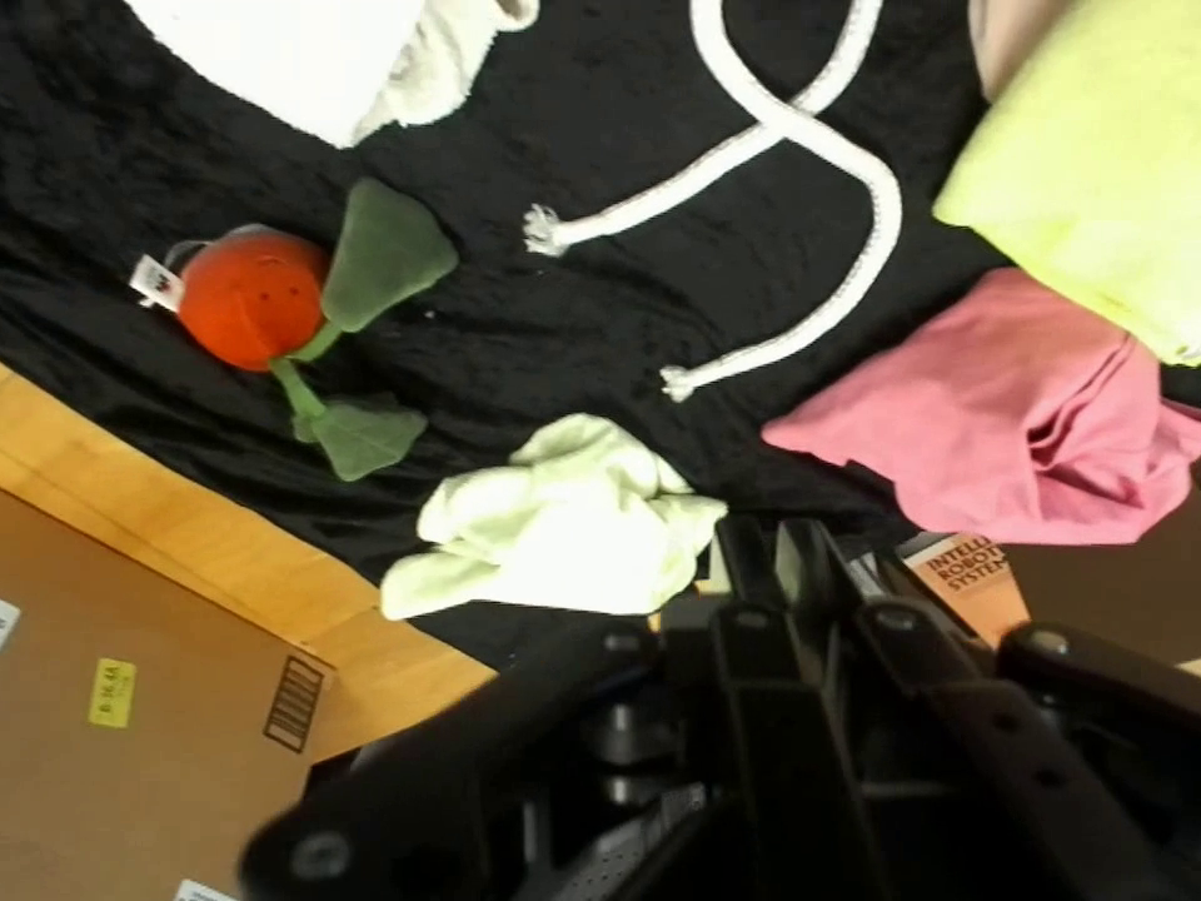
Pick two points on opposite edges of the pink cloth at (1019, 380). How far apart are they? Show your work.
True size ≈ 15.6 cm
Edge pixels: (938, 529), (1064, 299)
Apparent size = √((1064 − 938)² + (529 − 299)²) = 262 px
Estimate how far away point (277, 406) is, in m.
0.607
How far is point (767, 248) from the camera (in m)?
0.515
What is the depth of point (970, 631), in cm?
117.8
